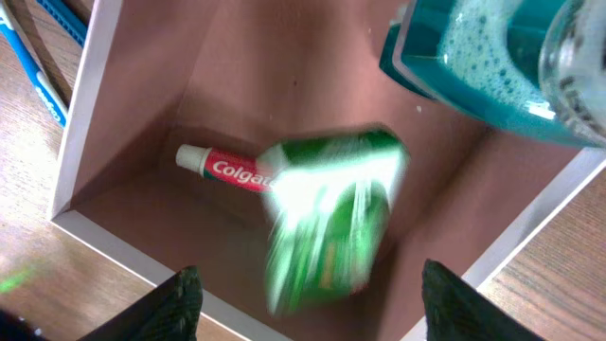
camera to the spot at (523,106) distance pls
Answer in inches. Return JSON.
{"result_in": 2.6}
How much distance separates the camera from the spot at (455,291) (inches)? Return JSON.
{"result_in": 2.9}
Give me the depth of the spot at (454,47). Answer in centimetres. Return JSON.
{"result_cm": 6.7}
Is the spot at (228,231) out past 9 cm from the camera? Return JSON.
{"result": true}
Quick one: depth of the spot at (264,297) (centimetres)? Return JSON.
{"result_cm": 18.2}
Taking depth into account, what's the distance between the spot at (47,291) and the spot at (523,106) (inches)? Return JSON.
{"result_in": 16.6}
